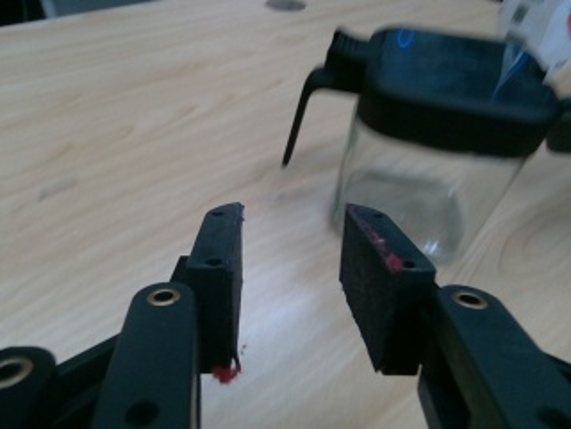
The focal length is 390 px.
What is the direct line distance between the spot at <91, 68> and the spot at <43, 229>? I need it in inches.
7.4
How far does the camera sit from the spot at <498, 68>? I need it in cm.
17.2
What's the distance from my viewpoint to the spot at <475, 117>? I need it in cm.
14.7
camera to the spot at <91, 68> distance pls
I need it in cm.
32.1
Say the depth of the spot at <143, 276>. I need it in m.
0.183
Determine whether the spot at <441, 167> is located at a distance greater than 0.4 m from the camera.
No.
